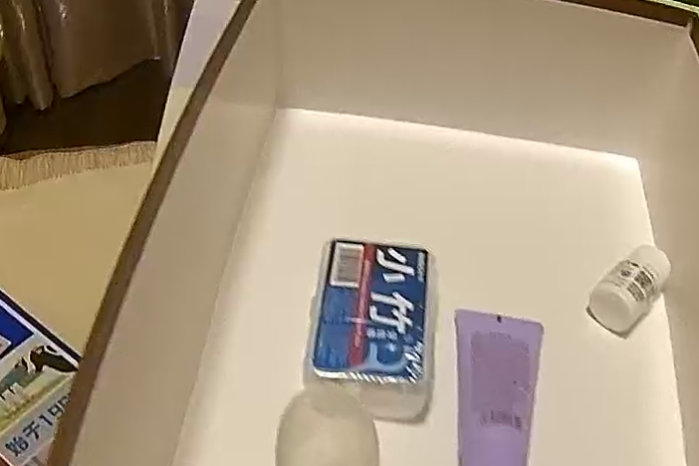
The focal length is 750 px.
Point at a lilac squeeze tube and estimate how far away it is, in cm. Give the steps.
Pixel: (497, 411)
Endpoints: (457, 414), (533, 420)
Apparent span = √((533 − 457)² + (420 − 414)²) = 76 px
Physical span ≈ 3.4 cm
Distance = focal length × physical span / apparent span = 750 × 3.4 / 76 = 33.6 cm
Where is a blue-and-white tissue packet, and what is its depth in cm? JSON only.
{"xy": [372, 326], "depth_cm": 33.0}
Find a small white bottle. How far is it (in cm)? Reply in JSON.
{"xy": [628, 284], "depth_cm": 36.8}
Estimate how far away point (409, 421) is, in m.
0.339
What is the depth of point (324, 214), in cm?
40.6
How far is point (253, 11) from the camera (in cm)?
34.6
